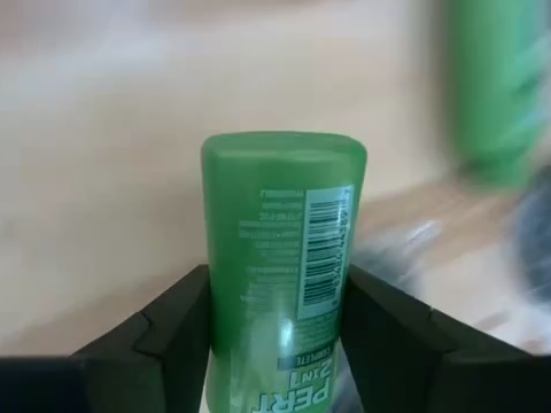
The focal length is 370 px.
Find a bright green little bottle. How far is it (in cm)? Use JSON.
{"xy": [281, 252], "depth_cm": 7.9}
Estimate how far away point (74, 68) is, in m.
0.131
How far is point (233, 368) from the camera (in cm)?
8.9
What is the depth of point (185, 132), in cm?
14.6
